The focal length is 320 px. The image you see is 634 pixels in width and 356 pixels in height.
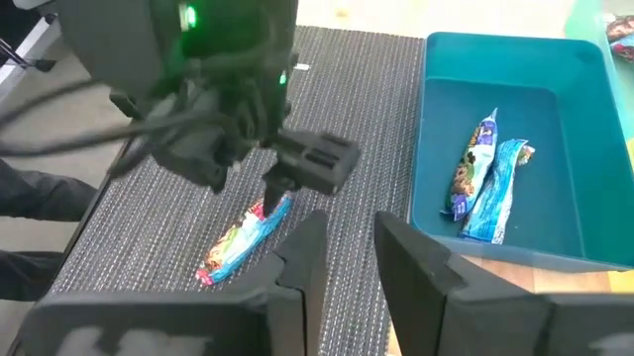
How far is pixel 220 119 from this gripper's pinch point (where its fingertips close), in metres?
0.115

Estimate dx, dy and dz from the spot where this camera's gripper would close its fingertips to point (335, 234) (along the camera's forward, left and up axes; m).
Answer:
(0.237, -0.010, -0.045)

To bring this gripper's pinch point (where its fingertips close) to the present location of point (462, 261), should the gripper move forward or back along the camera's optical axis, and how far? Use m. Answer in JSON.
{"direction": "back", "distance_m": 0.039}

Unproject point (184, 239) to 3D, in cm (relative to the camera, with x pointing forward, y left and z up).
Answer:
(35.8, 14.7, -7.2)

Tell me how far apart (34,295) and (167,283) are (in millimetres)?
1059

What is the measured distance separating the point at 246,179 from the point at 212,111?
8.19 inches

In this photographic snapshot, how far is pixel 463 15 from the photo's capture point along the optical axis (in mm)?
486

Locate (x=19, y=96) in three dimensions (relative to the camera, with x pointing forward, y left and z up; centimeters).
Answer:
(167.8, 156.5, 42.0)

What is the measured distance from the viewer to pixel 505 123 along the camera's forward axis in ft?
1.284

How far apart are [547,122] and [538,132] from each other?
20 mm

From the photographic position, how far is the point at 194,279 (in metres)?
0.338

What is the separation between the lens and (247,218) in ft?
1.090

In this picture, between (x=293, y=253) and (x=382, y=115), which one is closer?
(x=293, y=253)

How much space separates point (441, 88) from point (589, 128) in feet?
0.540

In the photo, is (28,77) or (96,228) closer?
(96,228)

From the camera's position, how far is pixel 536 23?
46.4cm

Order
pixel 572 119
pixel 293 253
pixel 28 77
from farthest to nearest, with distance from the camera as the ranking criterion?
pixel 28 77 → pixel 572 119 → pixel 293 253

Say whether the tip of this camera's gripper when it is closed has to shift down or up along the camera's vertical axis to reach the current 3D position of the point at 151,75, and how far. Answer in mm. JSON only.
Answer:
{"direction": "up", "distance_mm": 63}

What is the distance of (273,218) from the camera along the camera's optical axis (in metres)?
0.337

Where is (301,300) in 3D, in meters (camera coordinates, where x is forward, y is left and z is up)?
(0.062, 0.003, -0.024)

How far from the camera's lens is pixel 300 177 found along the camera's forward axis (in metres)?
0.239

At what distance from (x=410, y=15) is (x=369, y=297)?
0.421 m

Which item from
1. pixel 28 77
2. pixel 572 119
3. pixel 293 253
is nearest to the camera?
pixel 293 253

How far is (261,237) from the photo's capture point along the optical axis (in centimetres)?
33.3

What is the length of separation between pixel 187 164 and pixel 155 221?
222 mm

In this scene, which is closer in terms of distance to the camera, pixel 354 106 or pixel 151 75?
pixel 151 75

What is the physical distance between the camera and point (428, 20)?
1.599 ft
